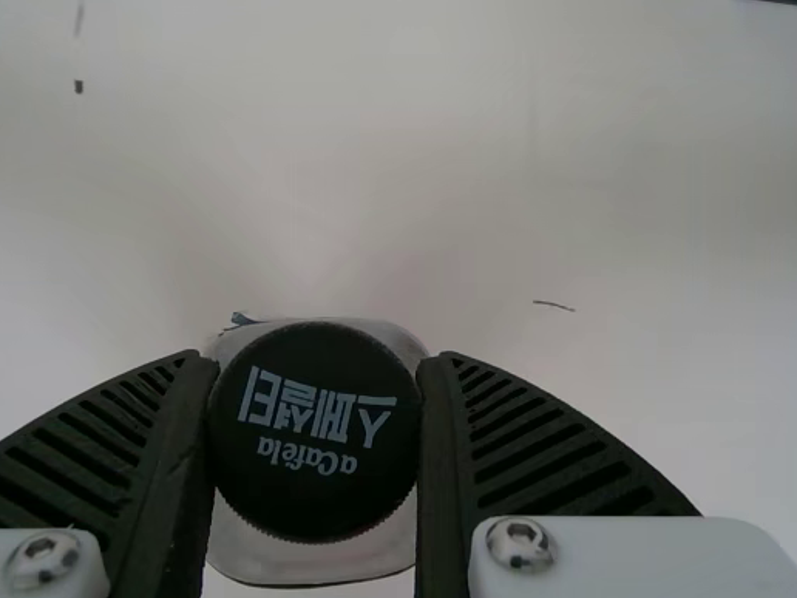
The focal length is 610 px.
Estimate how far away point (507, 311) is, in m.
0.308
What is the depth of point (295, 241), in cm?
29.3
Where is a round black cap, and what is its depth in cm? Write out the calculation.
Position in the image: (314, 405)
Edge pixels: (313, 322), (313, 541)
Size in pixels = 541 - 322 = 219 px
Physical size ≈ 3.9 cm
Distance = focal length * physical size / size in pixels = 610 * 3.9 / 219 = 10.9 cm
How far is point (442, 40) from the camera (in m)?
0.318
